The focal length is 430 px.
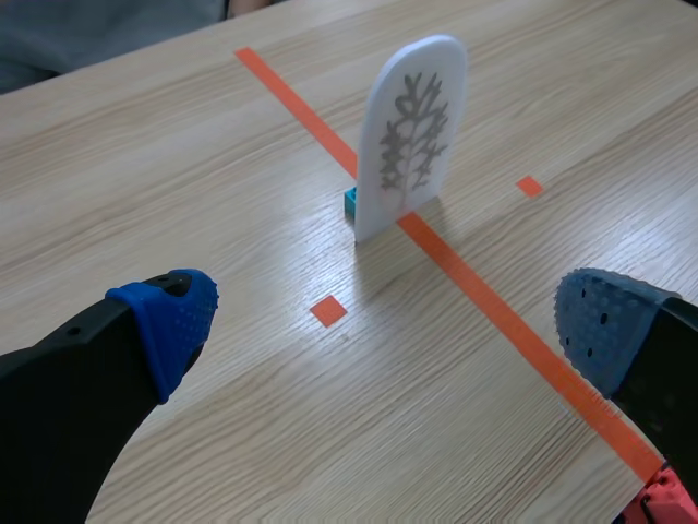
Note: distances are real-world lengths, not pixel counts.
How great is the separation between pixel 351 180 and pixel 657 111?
13.24 inches

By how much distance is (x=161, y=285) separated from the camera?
94 mm

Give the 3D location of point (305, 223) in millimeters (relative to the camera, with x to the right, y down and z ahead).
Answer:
(-39, -40, 357)

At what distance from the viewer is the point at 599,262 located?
34.3cm

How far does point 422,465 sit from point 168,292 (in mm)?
221

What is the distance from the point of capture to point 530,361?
29.8cm

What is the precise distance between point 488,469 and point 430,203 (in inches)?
8.34

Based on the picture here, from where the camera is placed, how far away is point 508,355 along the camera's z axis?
0.30m

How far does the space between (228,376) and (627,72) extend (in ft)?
1.73

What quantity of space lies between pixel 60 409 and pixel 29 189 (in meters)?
0.40

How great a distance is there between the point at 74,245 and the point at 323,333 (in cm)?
21.6

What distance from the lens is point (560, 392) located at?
287mm

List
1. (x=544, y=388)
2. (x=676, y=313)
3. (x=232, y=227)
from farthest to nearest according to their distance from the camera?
(x=232, y=227) > (x=544, y=388) > (x=676, y=313)

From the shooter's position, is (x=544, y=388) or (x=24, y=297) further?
(x=24, y=297)

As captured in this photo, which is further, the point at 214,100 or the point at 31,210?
the point at 214,100

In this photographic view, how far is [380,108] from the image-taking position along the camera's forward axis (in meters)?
0.25

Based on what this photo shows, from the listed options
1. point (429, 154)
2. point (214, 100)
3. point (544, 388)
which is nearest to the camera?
point (544, 388)

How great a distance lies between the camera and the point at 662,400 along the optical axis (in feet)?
0.26

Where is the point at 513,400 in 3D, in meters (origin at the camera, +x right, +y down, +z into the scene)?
(0.107, 0.086, 0.284)

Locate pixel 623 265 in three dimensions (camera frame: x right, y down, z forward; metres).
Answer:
(0.218, -0.004, 0.342)

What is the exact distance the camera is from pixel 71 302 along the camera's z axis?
1.034ft

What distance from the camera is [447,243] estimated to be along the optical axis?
0.35 metres

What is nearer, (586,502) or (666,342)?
(666,342)
